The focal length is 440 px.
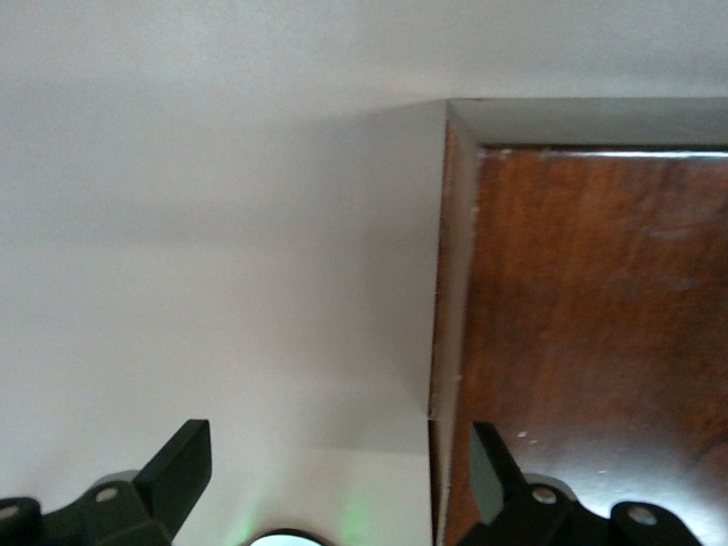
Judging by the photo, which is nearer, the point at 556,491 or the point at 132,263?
the point at 556,491

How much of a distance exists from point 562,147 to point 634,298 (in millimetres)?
77

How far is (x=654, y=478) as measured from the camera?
24.0cm

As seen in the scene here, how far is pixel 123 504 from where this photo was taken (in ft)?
0.33

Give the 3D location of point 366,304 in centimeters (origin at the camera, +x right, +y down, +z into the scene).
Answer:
(-0.1, 2.7, 45.4)

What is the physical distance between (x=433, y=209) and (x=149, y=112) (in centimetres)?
27.1

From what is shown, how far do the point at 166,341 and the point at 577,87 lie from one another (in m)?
0.48

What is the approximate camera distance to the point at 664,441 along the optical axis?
0.23m

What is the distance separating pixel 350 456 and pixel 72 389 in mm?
365

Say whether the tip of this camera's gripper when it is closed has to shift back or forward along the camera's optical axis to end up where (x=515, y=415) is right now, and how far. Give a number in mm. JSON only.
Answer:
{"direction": "forward", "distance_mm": 66}

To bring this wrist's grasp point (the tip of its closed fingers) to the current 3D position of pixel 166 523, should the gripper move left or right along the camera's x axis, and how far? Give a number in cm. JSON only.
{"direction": "left", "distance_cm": 4.6}

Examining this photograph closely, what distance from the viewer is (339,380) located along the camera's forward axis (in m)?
0.50

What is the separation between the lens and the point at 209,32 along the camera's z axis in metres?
0.36

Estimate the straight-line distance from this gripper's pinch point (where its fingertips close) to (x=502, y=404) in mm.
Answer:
102

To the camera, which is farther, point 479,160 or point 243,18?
point 243,18

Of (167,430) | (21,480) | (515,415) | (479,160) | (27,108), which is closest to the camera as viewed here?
(479,160)

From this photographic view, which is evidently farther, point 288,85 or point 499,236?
point 288,85

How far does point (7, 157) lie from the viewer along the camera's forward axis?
427 mm

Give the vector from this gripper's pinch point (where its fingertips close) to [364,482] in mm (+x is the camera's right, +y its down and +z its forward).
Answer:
(6, 206, 410)

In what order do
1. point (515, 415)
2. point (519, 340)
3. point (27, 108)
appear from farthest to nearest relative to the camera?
1. point (27, 108)
2. point (515, 415)
3. point (519, 340)

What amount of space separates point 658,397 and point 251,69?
0.37 meters

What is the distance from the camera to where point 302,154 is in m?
0.40

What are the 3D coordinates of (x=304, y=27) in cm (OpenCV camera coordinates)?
(-5.1, -20.0, 35.0)

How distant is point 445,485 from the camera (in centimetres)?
26.5

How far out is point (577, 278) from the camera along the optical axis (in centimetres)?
19.3

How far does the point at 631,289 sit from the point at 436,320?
0.857 ft

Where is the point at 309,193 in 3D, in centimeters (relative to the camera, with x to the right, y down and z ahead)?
(-5.4, -7.8, 41.0)
